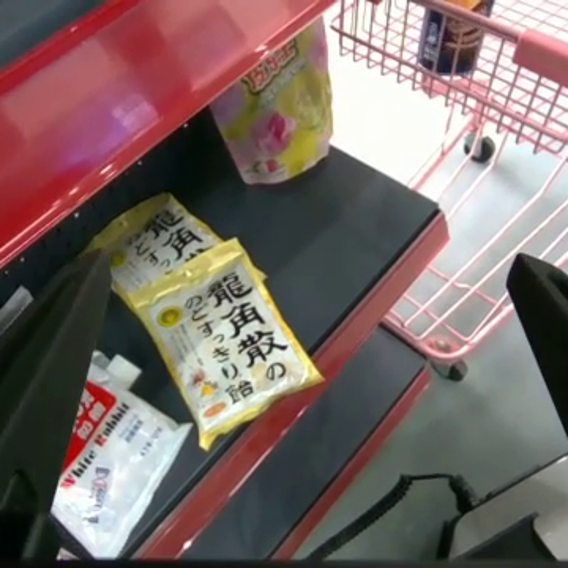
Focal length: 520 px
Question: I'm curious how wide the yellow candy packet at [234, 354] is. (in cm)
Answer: That'd be about 12.4 centimetres.

